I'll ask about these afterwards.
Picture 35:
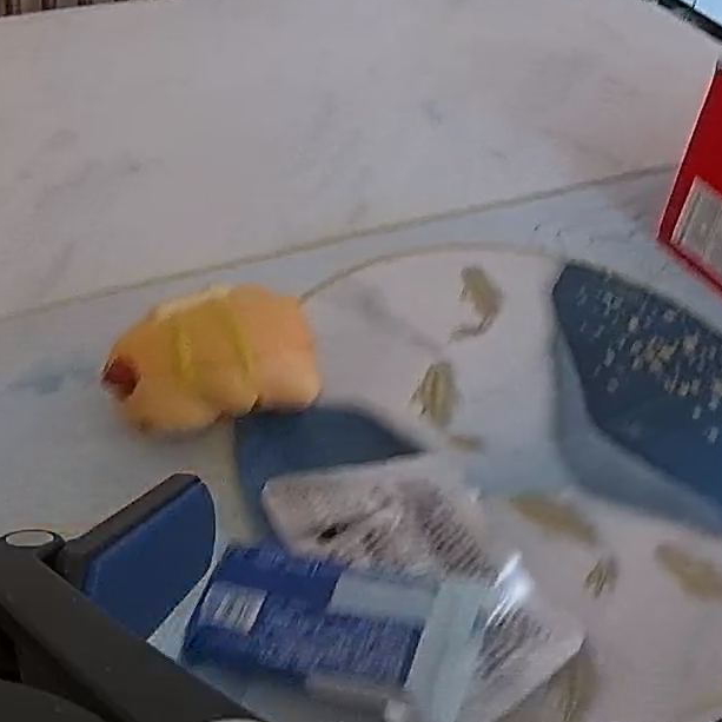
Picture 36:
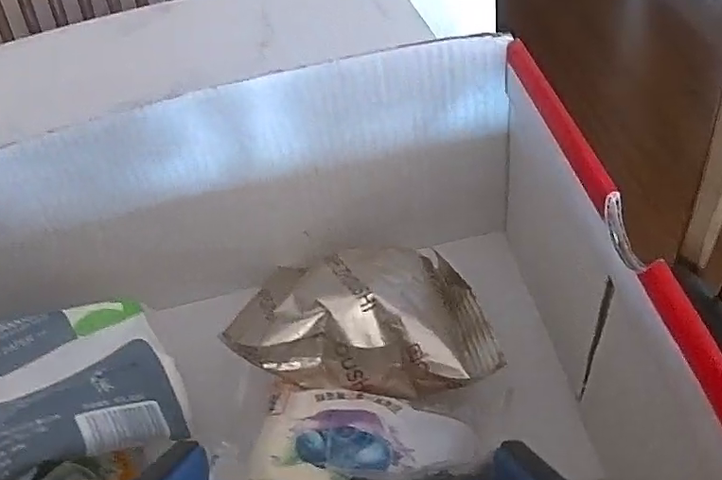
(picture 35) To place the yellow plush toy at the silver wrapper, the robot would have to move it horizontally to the right in the image.
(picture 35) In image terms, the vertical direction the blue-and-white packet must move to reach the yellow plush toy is up.
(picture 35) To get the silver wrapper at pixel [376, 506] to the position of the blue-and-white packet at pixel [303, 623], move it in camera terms 1.6 cm to the left, 2.4 cm down and 4.9 cm back.
